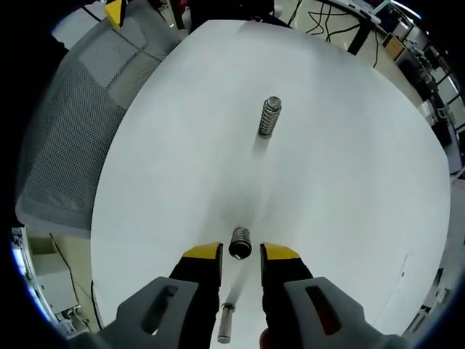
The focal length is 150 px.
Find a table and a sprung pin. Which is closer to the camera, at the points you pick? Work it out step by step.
Table: pixel (349, 145), depth ≈ 16.5 cm
Sprung pin: pixel (240, 243), depth ≈ 9.3 cm
Comparison: 9.3 < 16.5
Closer to the camera: sprung pin
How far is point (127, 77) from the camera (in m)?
0.207
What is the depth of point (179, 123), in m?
0.174
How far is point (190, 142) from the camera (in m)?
0.169
